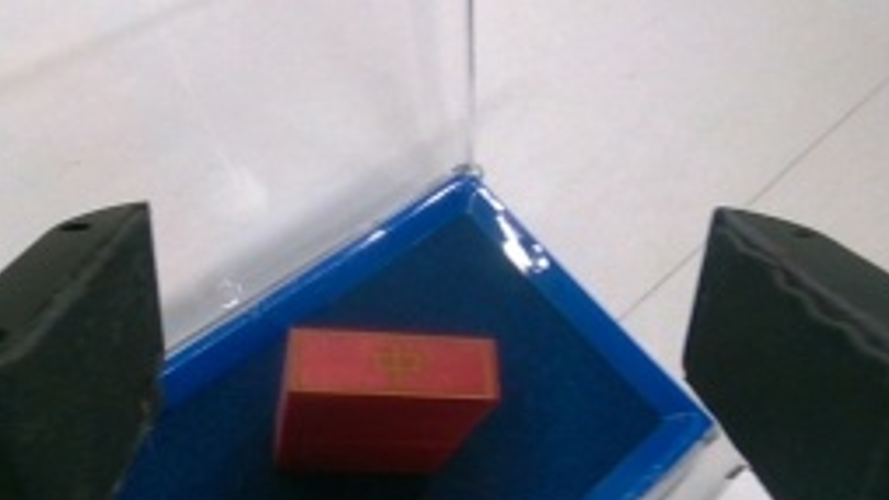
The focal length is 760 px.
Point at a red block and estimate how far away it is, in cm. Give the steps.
Position in the image: (386, 393)
Edges: (281, 400), (495, 400)
Size in the image = 495 - 281 = 214 px
True size ≈ 3.3 cm
Depth = focal length * true size / size in the image = 760 * 3.3 / 214 = 11.7 cm
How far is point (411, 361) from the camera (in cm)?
11.6
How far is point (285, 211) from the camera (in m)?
0.19
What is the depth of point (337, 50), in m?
0.22
